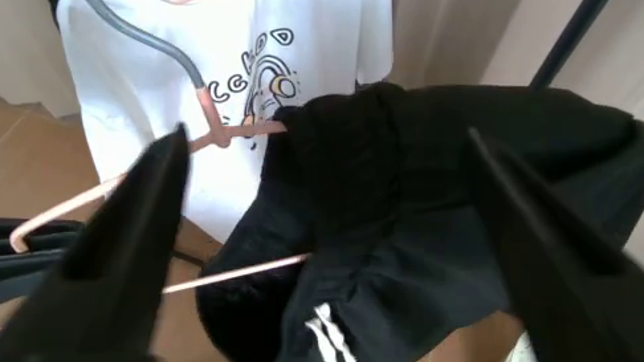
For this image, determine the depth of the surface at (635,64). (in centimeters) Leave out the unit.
65.8
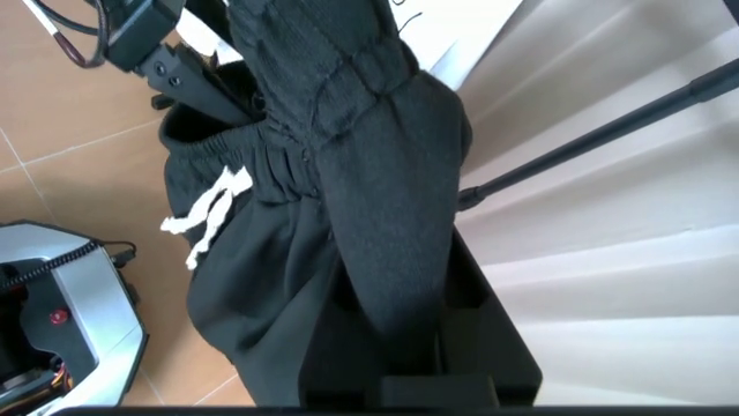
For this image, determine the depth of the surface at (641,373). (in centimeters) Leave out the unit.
74.4
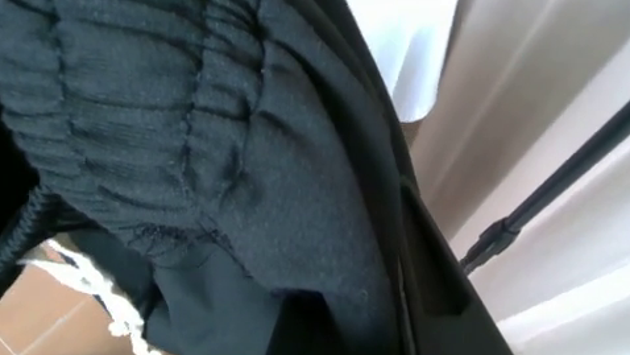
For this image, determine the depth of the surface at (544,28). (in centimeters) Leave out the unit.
58.5
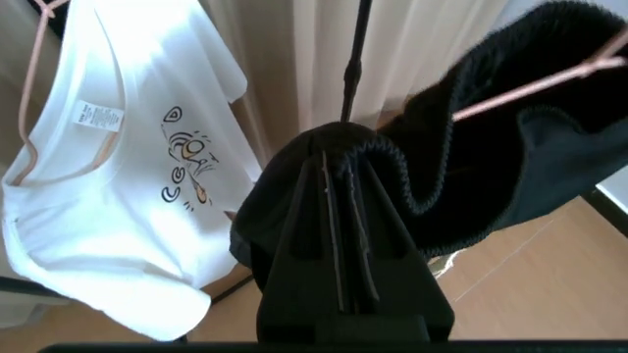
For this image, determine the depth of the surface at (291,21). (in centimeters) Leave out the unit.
68.6
